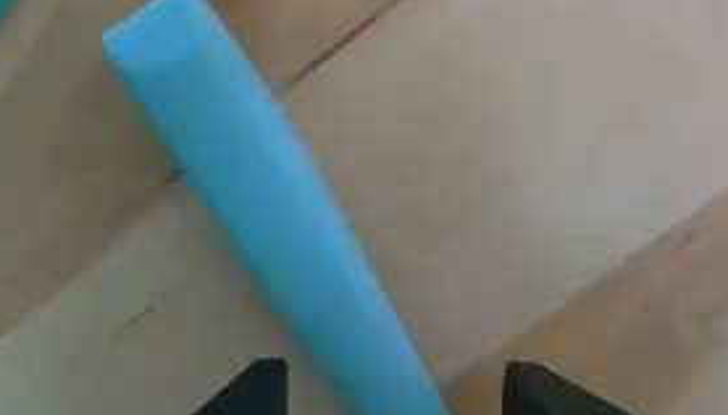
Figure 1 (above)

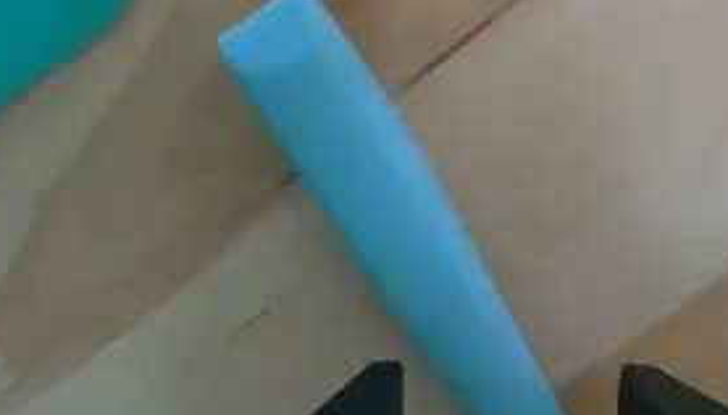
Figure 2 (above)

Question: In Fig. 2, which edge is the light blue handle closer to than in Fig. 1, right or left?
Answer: Right

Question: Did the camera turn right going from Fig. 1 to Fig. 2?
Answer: No

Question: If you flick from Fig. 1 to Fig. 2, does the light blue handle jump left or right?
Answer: Right

